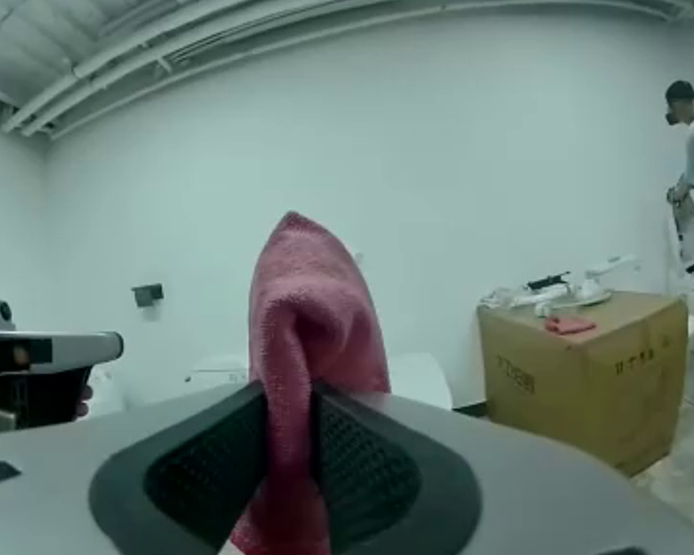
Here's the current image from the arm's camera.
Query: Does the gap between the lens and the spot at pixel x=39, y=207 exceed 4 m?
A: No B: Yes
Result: A
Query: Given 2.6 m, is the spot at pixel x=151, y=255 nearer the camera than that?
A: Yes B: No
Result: A
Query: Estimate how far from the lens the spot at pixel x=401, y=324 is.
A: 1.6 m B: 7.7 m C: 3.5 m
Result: A
